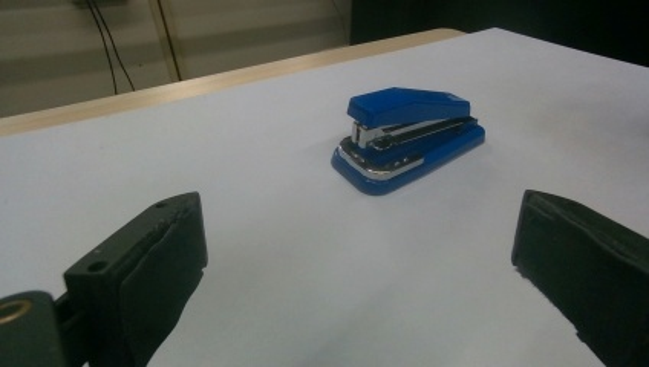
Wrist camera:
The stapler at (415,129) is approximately 0.068 m in width.
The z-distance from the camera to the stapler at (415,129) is 0.252 m.
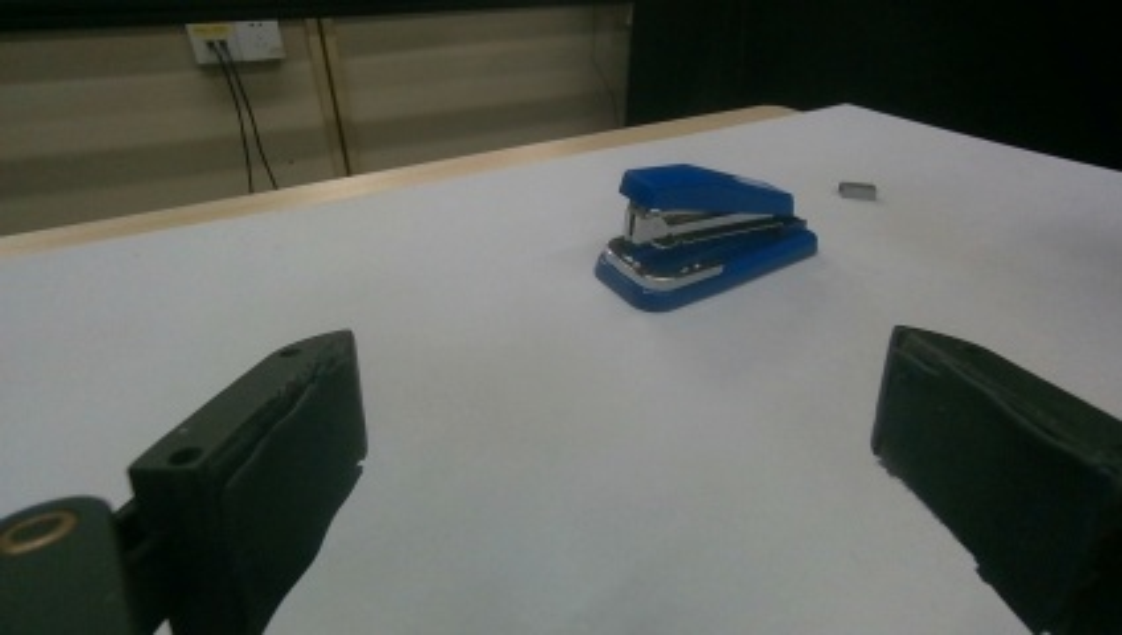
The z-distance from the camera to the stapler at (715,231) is 0.311 m.
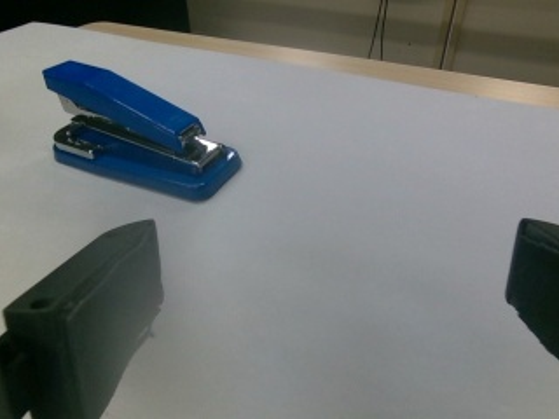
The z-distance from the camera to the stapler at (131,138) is 0.241 m.
